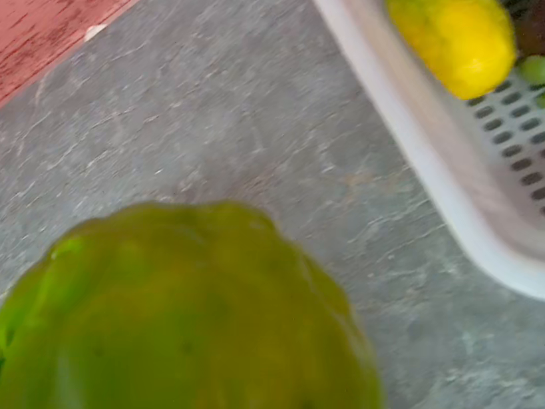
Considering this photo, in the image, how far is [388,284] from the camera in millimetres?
350

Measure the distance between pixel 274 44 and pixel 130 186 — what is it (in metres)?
0.194

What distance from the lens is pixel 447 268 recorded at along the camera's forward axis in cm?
34.0

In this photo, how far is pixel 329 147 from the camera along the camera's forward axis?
0.383 metres

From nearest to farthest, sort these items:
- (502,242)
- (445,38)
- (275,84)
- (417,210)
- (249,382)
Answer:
(249,382) < (502,242) < (445,38) < (417,210) < (275,84)

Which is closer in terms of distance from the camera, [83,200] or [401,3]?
[401,3]

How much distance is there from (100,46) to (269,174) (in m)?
0.283

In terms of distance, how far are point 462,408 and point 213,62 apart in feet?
1.037

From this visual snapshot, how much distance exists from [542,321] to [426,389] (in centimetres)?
7.4

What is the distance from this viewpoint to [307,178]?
1.262 feet

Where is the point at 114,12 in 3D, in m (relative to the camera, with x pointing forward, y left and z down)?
(0.514, 0.195, -0.224)

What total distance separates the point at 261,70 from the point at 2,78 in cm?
40.6

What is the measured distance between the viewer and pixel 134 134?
18.22 inches

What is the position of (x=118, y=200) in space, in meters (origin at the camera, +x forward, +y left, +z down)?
(0.453, 0.162, -0.002)

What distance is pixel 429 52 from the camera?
324 mm

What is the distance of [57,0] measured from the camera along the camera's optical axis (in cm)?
48.7

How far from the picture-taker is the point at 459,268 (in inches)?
13.30

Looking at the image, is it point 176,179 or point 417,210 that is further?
point 176,179

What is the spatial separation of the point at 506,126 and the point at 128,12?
1.291 feet

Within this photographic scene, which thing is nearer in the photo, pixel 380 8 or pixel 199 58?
pixel 380 8

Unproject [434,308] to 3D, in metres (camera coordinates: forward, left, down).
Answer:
(0.338, -0.096, 0.060)

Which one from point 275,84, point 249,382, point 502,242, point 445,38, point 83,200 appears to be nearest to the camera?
point 249,382

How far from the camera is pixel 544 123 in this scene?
0.330 meters
